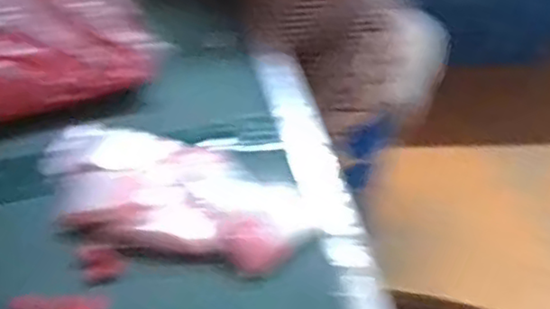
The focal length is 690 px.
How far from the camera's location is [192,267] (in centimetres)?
61.8

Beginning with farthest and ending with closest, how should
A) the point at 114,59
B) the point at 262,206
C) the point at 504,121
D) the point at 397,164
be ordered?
the point at 504,121, the point at 397,164, the point at 114,59, the point at 262,206

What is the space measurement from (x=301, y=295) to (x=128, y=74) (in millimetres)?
317

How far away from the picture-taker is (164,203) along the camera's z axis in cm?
64.0

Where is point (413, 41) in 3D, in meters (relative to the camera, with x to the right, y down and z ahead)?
(0.237, -0.195, 1.210)

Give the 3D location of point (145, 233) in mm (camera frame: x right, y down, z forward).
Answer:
(-117, 72, 623)

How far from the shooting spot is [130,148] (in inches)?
27.06

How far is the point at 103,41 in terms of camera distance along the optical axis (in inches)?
29.91

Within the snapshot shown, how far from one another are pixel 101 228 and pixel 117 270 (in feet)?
0.14

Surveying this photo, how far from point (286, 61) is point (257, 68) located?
39 millimetres

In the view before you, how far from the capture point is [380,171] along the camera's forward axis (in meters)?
1.91

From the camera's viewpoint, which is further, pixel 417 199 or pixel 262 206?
pixel 417 199

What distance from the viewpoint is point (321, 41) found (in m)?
1.01

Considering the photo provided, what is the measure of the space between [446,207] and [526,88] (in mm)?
556

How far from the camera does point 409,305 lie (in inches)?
53.89

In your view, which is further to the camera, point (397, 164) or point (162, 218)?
point (397, 164)

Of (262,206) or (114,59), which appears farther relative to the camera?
(114,59)

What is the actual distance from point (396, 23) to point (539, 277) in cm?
111.0

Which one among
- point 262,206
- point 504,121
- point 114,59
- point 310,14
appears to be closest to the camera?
point 262,206

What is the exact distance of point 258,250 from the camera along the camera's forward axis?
2.081ft

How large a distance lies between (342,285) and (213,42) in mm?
390

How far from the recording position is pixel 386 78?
1.20 meters

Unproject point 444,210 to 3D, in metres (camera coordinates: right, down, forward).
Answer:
(0.466, 0.154, 1.959)
